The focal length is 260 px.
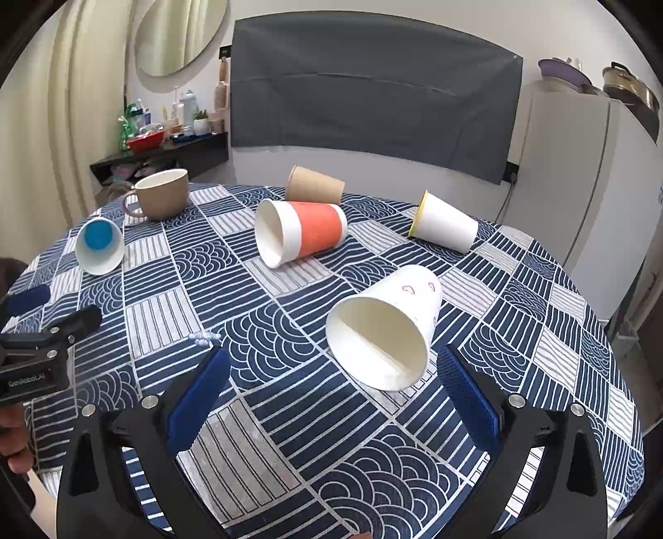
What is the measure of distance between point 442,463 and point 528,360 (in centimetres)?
15.1

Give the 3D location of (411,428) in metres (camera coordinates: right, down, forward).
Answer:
(0.057, 0.106, 0.148)

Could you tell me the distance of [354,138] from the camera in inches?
34.44

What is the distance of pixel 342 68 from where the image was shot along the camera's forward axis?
2.338 feet

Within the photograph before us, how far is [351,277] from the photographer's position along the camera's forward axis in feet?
0.92

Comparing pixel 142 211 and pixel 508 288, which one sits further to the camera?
pixel 142 211

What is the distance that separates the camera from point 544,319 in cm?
23.7

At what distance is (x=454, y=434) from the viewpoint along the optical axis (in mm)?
142

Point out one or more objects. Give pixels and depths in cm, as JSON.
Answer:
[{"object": "brown cup", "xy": [315, 185], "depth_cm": 38.2}, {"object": "yellow-rimmed white cup", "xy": [446, 224], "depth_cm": 32.0}, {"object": "orange-banded cup", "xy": [301, 232], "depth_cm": 25.4}]

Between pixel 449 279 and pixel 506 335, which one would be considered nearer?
pixel 506 335

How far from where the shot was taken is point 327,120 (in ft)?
2.78

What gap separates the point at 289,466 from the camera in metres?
0.12

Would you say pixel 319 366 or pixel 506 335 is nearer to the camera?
pixel 319 366

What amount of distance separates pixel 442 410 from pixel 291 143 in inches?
40.26

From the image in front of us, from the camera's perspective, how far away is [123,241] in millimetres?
276

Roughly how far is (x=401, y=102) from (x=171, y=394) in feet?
3.35

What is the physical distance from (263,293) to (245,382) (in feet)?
0.33

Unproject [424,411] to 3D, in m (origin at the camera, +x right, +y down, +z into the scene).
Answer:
(0.069, 0.099, 0.159)
